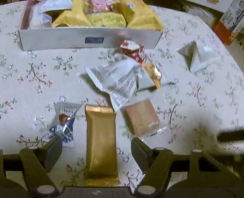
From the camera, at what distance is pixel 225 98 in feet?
1.042

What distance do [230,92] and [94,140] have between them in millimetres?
321

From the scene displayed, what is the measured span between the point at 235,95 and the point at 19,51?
1.488 ft

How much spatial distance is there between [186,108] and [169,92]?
1.57 inches

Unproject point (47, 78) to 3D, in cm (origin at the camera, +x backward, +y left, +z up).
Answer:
(-22.8, 10.7, 3.1)

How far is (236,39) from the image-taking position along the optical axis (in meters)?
1.249

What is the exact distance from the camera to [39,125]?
0.630 ft

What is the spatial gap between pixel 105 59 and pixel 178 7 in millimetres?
907

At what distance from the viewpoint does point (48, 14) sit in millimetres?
251

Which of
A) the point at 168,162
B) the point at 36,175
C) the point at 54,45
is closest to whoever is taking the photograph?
the point at 36,175

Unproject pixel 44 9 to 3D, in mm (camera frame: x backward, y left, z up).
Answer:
(-244, 128, 158)

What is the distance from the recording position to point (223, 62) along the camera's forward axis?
1.280ft

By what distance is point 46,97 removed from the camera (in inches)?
8.42

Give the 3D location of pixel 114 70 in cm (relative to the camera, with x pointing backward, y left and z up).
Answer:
(-22.3, 1.0, 3.8)

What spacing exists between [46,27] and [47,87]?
0.108 metres

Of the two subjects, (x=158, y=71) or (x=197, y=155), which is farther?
(x=158, y=71)

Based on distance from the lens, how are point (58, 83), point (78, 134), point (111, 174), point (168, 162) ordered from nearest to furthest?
point (168, 162) < point (111, 174) < point (78, 134) < point (58, 83)

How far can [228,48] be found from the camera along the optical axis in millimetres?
1127

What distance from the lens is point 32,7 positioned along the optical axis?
0.840ft

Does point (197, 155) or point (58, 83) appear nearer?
point (197, 155)

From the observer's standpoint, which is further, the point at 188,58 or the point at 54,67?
the point at 188,58

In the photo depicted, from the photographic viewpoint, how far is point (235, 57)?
1102mm

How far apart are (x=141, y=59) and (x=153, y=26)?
80 millimetres
